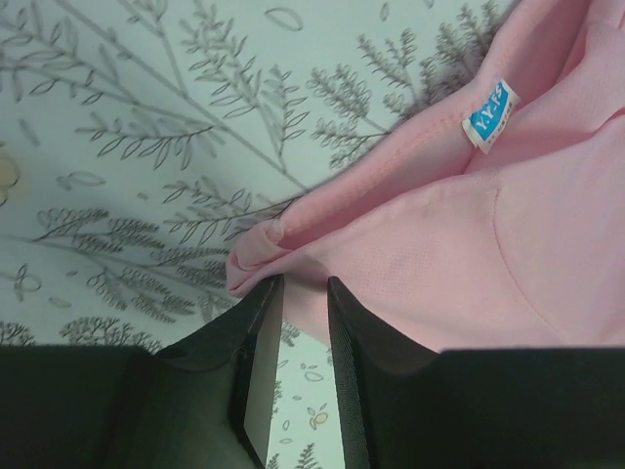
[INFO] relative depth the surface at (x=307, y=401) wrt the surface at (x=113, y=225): 2.7 inches.
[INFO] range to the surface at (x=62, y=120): 4.1 inches.
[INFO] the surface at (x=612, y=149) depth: 7.1 inches.
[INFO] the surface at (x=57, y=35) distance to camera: 3.8 inches.
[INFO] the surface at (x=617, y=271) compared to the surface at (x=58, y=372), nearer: The surface at (x=58, y=372).
